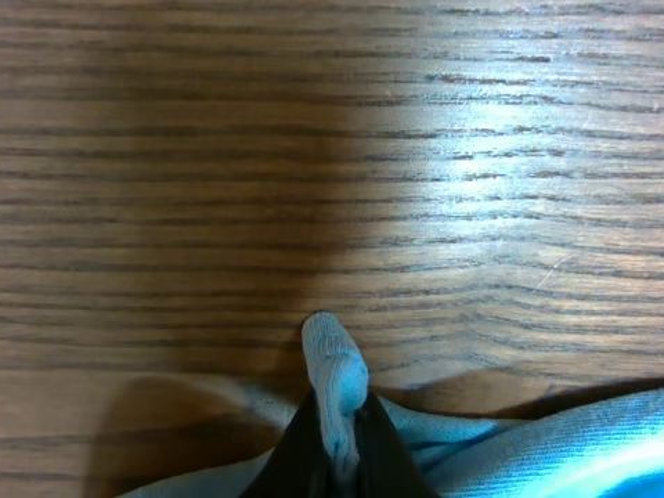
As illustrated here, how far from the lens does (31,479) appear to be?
0.106 m

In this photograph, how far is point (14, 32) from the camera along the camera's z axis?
8.3 cm

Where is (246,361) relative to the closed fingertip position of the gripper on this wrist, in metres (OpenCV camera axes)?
(-0.020, -0.010, 0.001)

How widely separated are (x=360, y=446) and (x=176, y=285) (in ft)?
0.161

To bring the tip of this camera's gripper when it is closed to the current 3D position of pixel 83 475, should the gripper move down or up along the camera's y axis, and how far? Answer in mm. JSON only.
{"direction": "down", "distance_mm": 18}

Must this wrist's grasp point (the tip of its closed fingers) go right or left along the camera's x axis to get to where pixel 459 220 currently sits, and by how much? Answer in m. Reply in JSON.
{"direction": "right", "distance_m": 0.023}

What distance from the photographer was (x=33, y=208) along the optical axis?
9.1cm

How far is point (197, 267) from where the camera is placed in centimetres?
9.2

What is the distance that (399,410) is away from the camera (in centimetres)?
9.6

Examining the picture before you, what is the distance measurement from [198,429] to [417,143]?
77 mm

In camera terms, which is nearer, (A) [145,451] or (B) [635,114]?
(B) [635,114]

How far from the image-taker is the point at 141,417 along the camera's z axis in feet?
0.330

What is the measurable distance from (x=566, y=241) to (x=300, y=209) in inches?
2.07

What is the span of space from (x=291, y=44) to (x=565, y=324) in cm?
7.7

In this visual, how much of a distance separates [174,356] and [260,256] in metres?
0.029

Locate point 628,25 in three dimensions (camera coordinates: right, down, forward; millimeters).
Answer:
(53, -40, 77)

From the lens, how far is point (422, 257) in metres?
0.089

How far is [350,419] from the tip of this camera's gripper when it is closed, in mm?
16

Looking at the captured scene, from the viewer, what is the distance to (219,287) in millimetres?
92

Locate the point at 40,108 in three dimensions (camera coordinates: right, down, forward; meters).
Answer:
(-0.055, -0.027, 0.086)

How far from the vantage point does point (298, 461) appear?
0.063 m

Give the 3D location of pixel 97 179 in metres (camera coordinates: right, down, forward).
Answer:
(-0.046, -0.014, 0.089)

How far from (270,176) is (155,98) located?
1.00 inches
